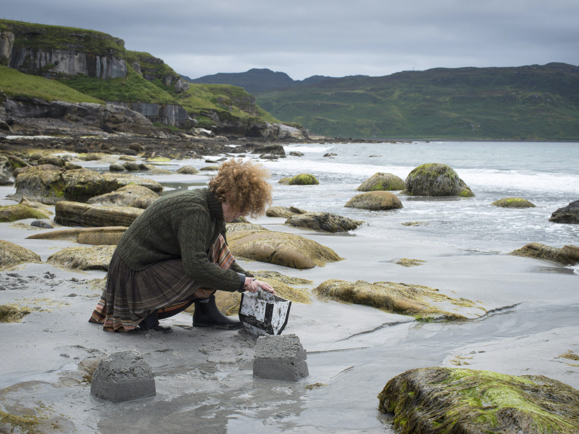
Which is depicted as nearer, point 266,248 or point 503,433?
point 503,433

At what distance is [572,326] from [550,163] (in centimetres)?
3693

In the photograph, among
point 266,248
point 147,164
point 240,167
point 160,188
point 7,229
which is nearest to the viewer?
point 240,167

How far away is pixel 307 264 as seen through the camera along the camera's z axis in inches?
252

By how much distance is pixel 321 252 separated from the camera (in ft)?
22.8

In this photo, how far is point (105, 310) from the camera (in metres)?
3.77

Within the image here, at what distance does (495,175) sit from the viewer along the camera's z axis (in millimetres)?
24919

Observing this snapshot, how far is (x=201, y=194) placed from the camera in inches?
143

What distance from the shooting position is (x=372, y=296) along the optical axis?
4844mm

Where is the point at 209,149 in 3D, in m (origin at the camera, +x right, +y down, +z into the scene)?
(-8.62, -7.28, 51.61)

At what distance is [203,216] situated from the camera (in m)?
3.50

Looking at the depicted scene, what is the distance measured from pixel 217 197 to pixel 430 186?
13.6 meters

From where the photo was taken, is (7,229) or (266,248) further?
(7,229)

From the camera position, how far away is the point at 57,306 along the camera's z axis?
408 cm

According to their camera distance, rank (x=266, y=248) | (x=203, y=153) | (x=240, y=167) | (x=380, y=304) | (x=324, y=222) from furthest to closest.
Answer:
(x=203, y=153)
(x=324, y=222)
(x=266, y=248)
(x=380, y=304)
(x=240, y=167)

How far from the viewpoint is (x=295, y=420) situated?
238cm

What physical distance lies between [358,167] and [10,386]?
3170 centimetres

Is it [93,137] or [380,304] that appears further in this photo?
[93,137]

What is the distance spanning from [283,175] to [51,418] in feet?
76.8

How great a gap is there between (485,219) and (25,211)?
1004cm

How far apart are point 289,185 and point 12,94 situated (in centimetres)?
6621

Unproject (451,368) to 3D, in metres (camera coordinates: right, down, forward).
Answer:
(0.86, 0.81, 2.53)

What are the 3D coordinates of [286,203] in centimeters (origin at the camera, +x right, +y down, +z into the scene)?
(-8, -39, 1388)
